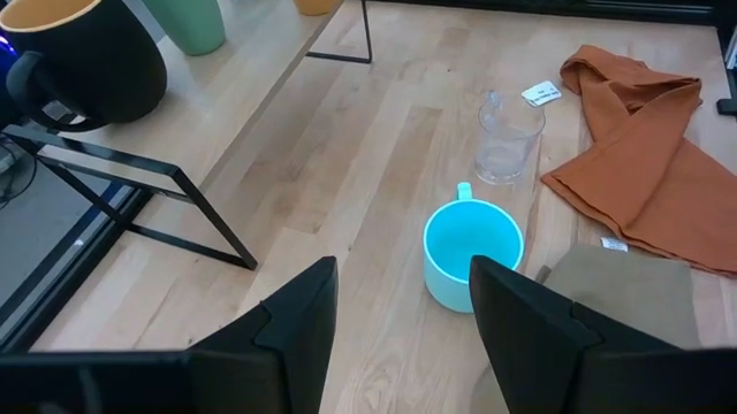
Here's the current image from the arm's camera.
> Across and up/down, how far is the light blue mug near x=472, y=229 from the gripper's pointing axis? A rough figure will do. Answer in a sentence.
To line the gripper up with the light blue mug near x=472, y=229 in its own frame, it should move 9 centimetres to the right and 9 centimetres down.
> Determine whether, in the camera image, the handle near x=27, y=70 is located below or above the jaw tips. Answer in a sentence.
The handle near x=27, y=70 appears above the jaw tips in the camera image.
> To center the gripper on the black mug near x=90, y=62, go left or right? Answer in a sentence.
Aligning the TCP with the black mug near x=90, y=62 requires a shift to the left.
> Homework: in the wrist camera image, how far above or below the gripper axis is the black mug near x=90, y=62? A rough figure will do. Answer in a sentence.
The end-effector-frame vertical offset from the gripper line to the black mug near x=90, y=62 comes out to 7 centimetres up.
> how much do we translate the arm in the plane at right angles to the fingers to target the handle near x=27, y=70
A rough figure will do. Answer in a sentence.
The horizontal and vertical correction to target the handle near x=27, y=70 is 28 centimetres to the left and 6 centimetres up.
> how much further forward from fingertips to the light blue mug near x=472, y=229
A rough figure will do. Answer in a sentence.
The axial distance from the jaws to the light blue mug near x=472, y=229 is 25 centimetres.
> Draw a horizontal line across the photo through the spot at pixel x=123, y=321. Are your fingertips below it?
No.
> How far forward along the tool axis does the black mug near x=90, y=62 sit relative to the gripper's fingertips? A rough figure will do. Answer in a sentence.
The approach-axis offset between the TCP and the black mug near x=90, y=62 is 24 centimetres.
